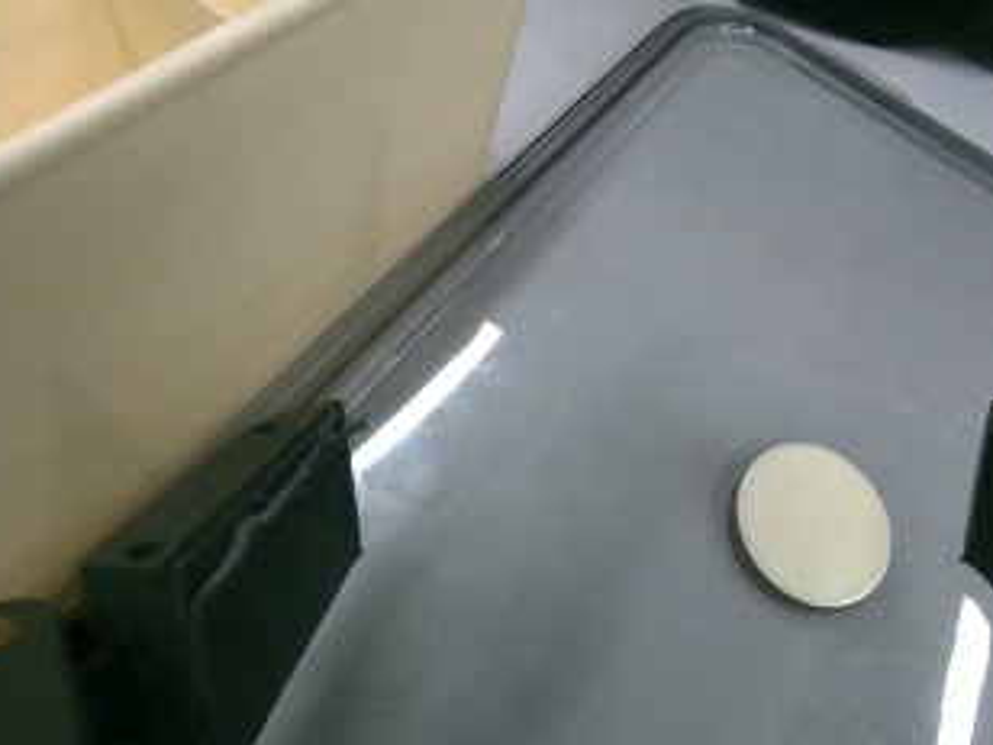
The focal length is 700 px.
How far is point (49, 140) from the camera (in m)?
0.062
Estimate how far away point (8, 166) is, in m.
0.060
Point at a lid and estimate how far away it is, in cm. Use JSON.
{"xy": [752, 272], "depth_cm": 18.0}
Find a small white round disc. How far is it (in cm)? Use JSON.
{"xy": [810, 507], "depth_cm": 14.8}
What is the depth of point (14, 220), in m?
0.064
